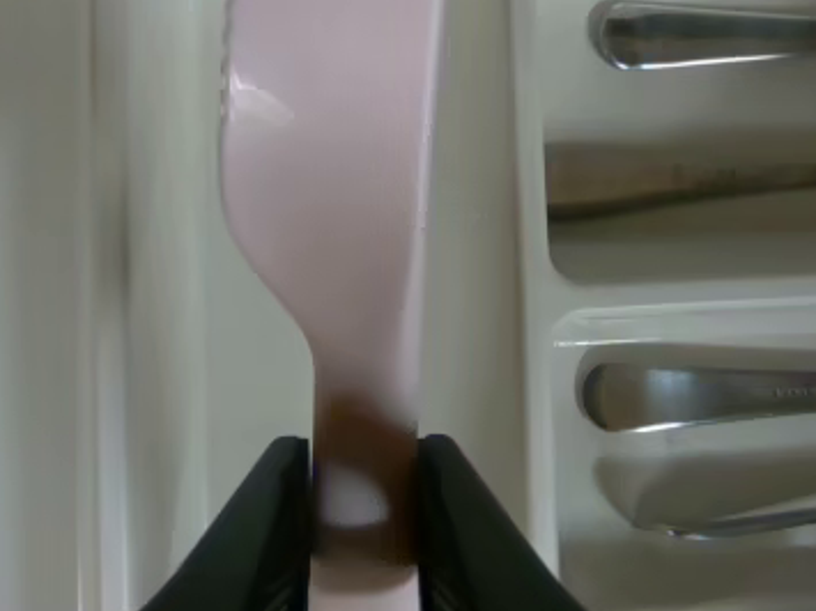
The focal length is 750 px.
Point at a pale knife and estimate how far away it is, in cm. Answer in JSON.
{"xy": [339, 72], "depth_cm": 7.7}
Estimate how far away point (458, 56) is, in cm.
17.0
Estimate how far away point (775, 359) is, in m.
0.205
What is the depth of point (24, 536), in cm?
17.5
